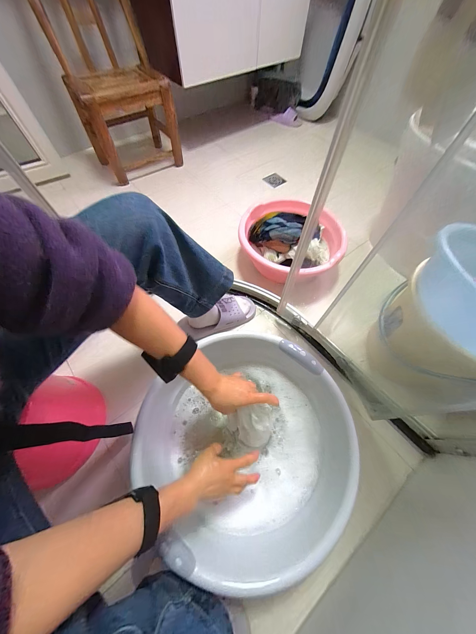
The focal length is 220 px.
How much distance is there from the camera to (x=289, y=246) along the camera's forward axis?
0.775 meters

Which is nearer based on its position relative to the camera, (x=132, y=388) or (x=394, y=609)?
(x=394, y=609)

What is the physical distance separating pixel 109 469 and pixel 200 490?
0.351 m

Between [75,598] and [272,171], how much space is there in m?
1.570

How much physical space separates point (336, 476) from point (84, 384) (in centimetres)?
68.6

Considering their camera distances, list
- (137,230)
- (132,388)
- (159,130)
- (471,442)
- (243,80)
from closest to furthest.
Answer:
1. (137,230)
2. (471,442)
3. (132,388)
4. (159,130)
5. (243,80)

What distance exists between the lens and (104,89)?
974 millimetres

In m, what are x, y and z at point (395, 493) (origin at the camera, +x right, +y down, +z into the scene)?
(0.396, 0.444, 0.550)

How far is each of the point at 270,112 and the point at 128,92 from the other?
1120mm

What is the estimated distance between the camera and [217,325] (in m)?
0.716

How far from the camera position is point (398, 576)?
1.392 feet

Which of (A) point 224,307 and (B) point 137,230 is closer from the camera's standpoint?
(B) point 137,230

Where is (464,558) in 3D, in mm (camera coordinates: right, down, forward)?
(414, 441, 400)

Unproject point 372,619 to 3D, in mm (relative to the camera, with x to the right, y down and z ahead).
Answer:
(244, 547, 396)

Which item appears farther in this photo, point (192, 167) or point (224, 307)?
point (192, 167)

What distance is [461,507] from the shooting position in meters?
0.464

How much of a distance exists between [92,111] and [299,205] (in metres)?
0.937

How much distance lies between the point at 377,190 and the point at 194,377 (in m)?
0.986

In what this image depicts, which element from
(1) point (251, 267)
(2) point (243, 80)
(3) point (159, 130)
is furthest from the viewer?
(2) point (243, 80)

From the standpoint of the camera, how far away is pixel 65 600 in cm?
20.9

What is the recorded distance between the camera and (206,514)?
464 millimetres

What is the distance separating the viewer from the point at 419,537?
458 mm

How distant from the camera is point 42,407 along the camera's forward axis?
1.622 feet
